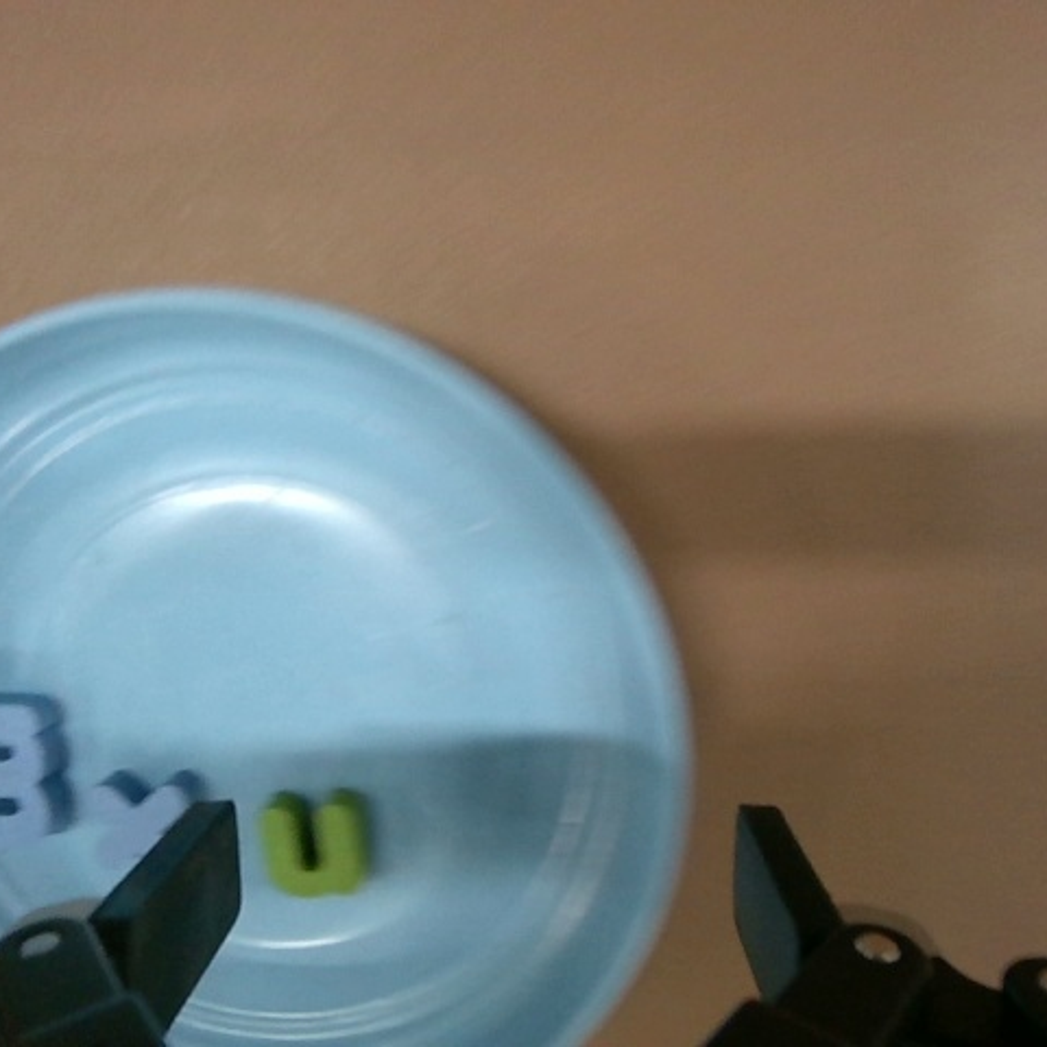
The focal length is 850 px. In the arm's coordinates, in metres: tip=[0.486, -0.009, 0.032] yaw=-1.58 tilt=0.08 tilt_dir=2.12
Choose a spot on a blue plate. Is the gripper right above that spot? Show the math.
Blue plate: pixel (557, 590)
Going straight down, the gripper lands at: (504, 779)
Offset right in the picture ≈ 0.014 m
Offset up in the picture ≈ 0.046 m
Picture right, in the arm's axes = (cos(yaw), sin(yaw)) = (cos(-1.58), sin(-1.58)) = (-0.009, -1.000)
Picture up, in the arm's axes = (-sin(yaw), cos(yaw)) = (1.000, -0.009)
Move = offset right · picture right + offset up · picture up = 0.014 · (-0.009, -1.000) + 0.046 · (1.000, -0.009) = (0.046, -0.014) m
Target = tip + move = (0.486, -0.009) + (0.046, -0.014) = (0.532, -0.023) m
Distance to move = √(0.046² + (-0.014)²) = 0.048 m
Lined up (within 0.02 m)? 0.048 ≥ 0.02, so no
